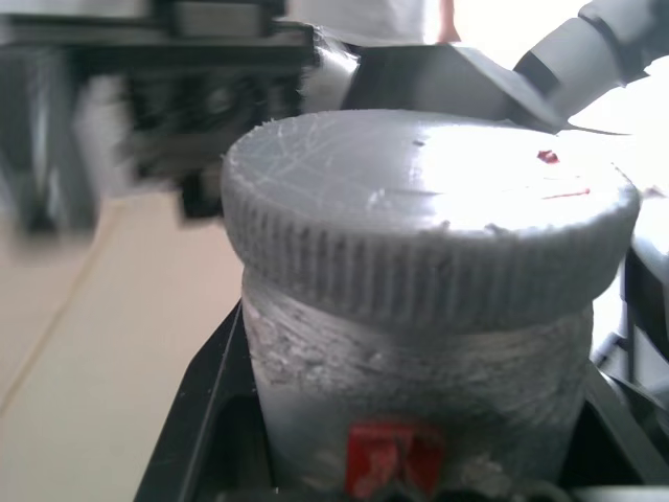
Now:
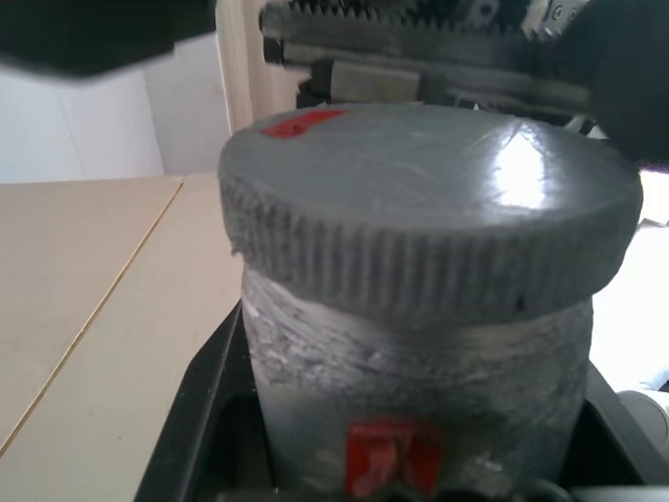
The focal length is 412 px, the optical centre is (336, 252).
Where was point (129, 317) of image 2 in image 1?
[58, 345]
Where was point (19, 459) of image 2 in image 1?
out of view
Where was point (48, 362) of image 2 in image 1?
out of view
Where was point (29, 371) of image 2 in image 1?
out of view
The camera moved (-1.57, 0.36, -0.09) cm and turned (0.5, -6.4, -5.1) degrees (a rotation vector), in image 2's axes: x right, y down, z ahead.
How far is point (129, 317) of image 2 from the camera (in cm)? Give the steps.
In image 1: (58, 345)
Lens distortion: too large to triangulate
Depth: about 37.1 cm
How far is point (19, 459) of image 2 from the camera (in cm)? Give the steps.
In image 1: out of view, so can't triangulate
Depth: about 25.4 cm
